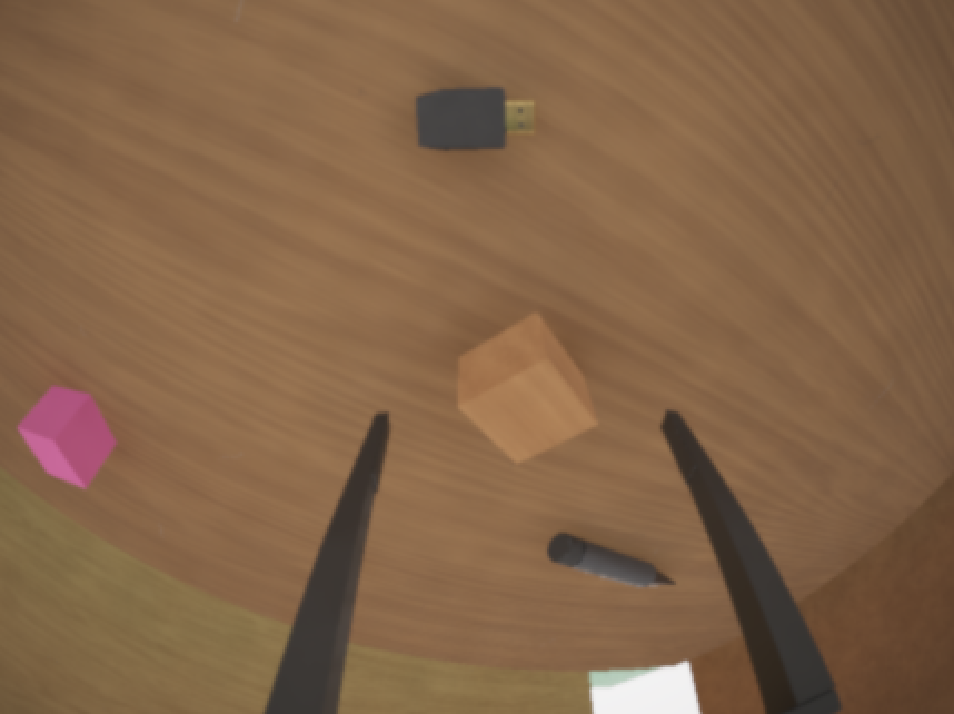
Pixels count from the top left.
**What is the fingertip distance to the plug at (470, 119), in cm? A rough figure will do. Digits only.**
9

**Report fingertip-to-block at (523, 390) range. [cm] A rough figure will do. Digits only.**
2

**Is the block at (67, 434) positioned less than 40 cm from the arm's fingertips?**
yes

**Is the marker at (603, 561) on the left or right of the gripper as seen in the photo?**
right

